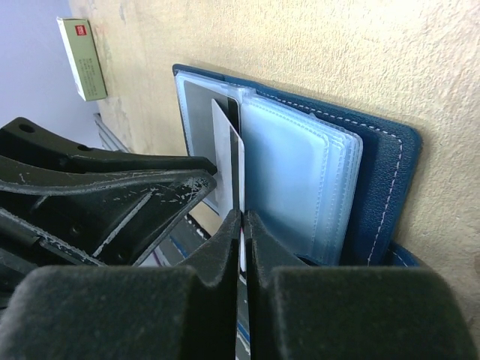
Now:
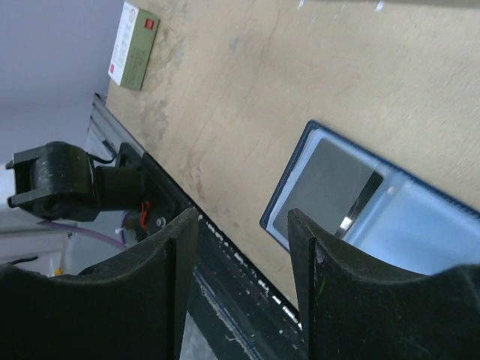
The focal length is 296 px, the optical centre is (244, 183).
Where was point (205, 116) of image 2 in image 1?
[138, 100]
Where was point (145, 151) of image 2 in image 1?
[128, 152]
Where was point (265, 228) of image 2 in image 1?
hidden
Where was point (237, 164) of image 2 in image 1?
[168, 138]
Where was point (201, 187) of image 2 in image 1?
hidden
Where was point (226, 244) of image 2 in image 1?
[190, 222]
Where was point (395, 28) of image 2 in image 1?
out of view
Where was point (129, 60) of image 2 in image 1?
[81, 73]
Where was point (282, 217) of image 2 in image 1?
hidden
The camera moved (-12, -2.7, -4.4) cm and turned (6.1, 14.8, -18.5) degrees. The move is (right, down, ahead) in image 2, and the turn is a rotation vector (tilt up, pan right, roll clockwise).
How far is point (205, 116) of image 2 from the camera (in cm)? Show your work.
In image 1: (138, 100)
Lens distortion: small
Without the rotation = (138, 100) rotated by (-6.1, -14.8, 18.5) degrees = (79, 80)
Disparity in x = 79 - 205 = -126 px
Pixels from centre = 79 - 244 = -165 px
Depth = (focal length * move right - pixels from centre * move ahead) / disparity = (296 * (-12) - (-165) * (-4.4)) / (-126) = (-3552 - 726) / (-126) = -4278 / (-126) = 34.0 cm
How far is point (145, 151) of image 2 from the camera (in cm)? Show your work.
In image 1: (128, 152)
Lens distortion: small
Without the rotation = (128, 152) rotated by (-6.1, -14.8, 18.5) degrees = (45, 128)
Disparity in x = 45 - 145 = -100 px
Pixels from centre = 45 - 244 = -199 px
Depth = (focal length * move right - pixels from centre * move ahead) / disparity = (296 * (-12) - (-199) * (-4.4)) / (-100) = (-3552 - 875.6) / (-100) = -4427.6 / (-100) = 44.3 cm
